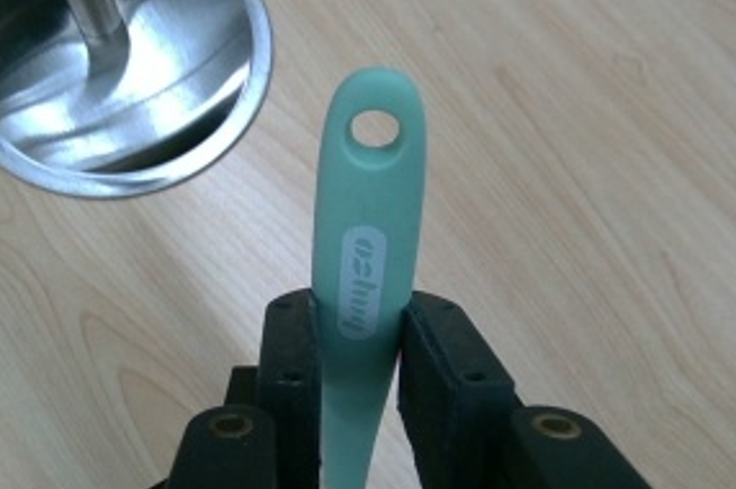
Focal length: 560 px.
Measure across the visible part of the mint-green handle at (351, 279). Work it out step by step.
Real span ≈ 1.7 cm
Edge pixels: (312, 277), (410, 284)
Span in pixels = sqrt((410 - 312)^2 + (284 - 277)^2) = 98 px
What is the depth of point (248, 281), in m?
0.242
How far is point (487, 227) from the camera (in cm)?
25.5
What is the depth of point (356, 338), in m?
0.104
